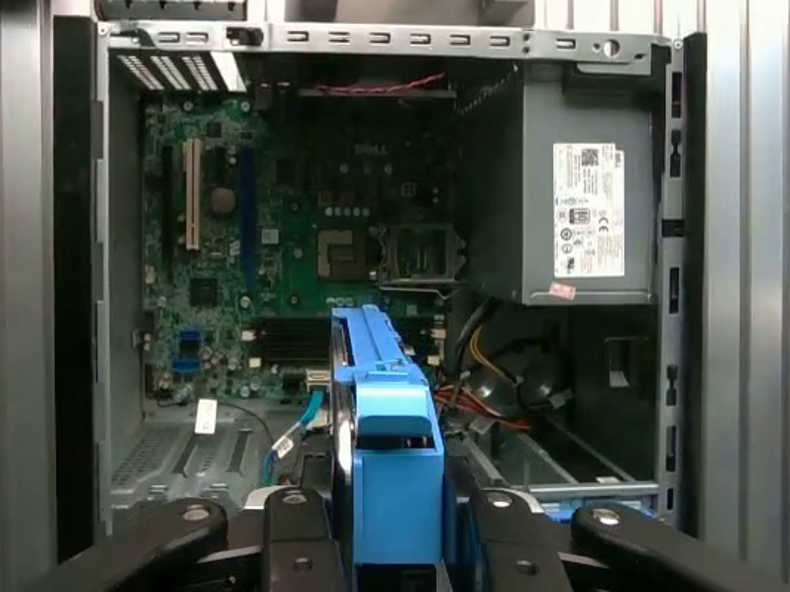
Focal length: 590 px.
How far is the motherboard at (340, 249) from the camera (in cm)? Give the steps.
Real size ≈ 25.0 cm
Edges: (143, 248), (462, 251)
Apparent size = sqrt((462 - 143)^2 + (251 - 248)^2) = 319 px
Distance from the camera = focal length * real size / apparent size = 590 * 25.0 / 319 = 46.2 cm
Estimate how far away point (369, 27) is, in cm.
31.5
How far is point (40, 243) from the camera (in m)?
0.475
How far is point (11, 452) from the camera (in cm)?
47.6
